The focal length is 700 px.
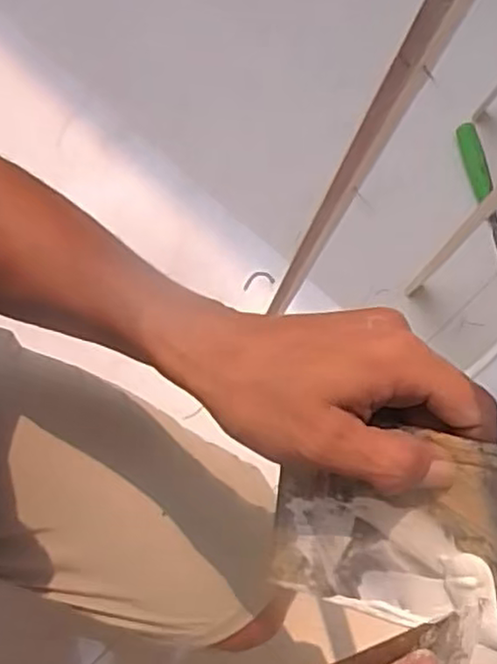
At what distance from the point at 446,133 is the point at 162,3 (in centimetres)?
55.0

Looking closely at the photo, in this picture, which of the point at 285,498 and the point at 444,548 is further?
the point at 285,498

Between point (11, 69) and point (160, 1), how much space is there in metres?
0.261

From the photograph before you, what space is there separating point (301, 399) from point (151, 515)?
22.3 centimetres

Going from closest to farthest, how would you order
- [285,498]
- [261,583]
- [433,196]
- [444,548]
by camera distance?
[444,548] → [285,498] → [261,583] → [433,196]

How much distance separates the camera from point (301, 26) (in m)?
1.130

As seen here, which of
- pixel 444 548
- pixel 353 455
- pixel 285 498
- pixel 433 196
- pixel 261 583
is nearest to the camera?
pixel 353 455

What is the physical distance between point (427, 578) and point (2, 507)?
0.978 feet

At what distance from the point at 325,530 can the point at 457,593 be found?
6.2 cm

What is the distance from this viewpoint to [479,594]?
27.6 cm

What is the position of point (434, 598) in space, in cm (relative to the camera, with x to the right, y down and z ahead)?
(7.9, 11.4, 28.8)

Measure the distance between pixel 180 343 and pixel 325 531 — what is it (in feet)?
0.348

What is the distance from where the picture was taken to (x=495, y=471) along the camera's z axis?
0.268 meters

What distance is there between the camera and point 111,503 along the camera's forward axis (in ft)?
1.474

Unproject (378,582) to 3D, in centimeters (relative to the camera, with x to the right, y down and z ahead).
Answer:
(5.7, 11.0, 30.0)

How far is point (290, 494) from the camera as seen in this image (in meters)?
0.311

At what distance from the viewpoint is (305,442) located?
25.7 cm

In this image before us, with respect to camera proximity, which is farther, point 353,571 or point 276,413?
point 353,571

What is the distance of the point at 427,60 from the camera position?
26.7cm

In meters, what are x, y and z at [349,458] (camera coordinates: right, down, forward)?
(0.038, 0.047, 0.255)

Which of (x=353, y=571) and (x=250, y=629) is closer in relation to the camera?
(x=353, y=571)

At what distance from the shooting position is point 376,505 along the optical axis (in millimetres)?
295

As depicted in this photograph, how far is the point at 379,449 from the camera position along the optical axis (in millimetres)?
255
